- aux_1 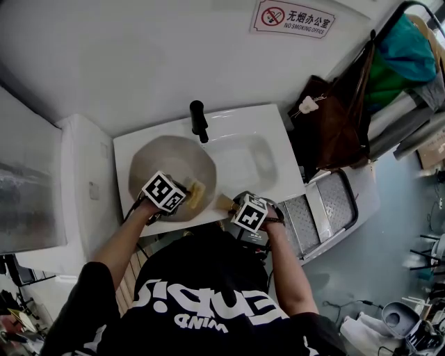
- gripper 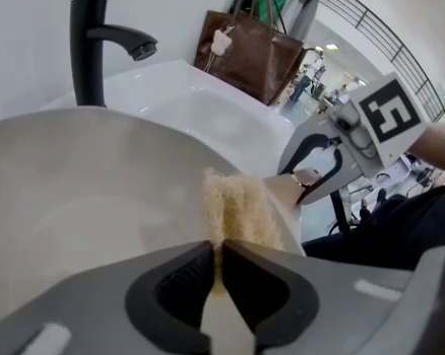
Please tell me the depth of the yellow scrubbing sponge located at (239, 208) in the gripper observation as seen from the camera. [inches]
4.5 in.
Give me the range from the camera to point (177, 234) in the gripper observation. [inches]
6.5 in.
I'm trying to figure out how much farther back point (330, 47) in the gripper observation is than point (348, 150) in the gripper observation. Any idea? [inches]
87.7 in.
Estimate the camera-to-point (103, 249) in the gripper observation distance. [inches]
4.9 in.
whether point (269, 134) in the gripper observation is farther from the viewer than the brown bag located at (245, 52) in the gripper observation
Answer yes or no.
No.
